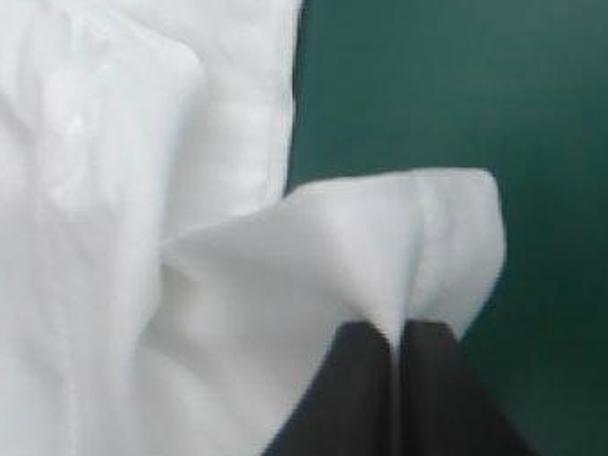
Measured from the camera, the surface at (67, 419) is 20.2 centimeters away.
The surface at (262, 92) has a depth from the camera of 18.7 centimeters.
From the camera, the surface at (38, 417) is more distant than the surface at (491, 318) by 2.8 centimeters.
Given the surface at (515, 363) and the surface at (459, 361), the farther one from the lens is the surface at (515, 363).
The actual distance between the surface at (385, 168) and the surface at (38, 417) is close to 9.4 centimeters.
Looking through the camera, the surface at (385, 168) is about 18.1 centimeters away.
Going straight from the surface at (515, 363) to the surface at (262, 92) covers 7.6 centimeters.
